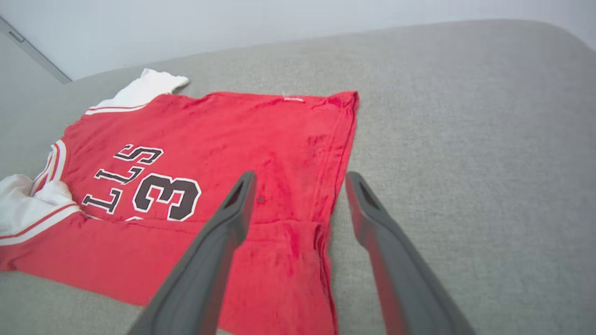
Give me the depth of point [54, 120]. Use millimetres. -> Approximately 408 mm.
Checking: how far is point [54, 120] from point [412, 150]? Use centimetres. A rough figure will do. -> I'd say 60 cm.
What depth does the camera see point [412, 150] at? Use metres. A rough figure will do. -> Roughly 0.22 m.
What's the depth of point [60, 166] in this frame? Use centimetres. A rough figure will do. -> Looks like 30 cm.
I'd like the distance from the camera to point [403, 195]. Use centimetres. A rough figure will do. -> It's roughly 19 cm from the lens.
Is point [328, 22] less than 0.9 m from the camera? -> yes
